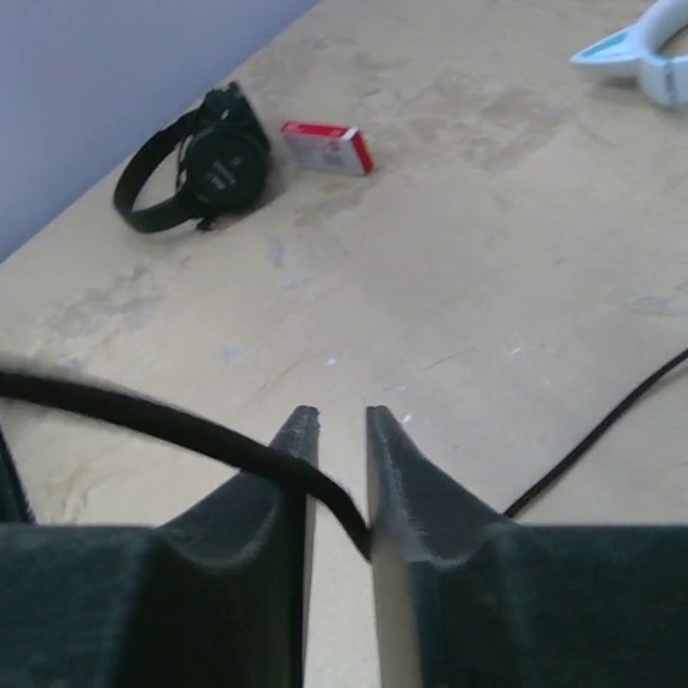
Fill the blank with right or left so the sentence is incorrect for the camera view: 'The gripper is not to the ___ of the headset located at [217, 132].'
right

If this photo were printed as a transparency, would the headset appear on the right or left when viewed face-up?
left

